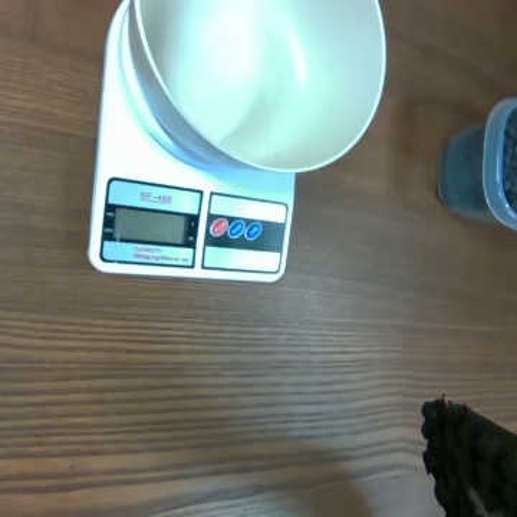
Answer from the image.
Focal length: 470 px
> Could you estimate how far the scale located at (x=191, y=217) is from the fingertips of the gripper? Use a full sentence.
The scale located at (x=191, y=217) is located 24.2 centimetres from the end effector's fingertips.
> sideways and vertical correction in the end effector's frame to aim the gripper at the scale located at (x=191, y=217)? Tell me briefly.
Shift 1.9 centimetres to the left and 4.6 centimetres down.
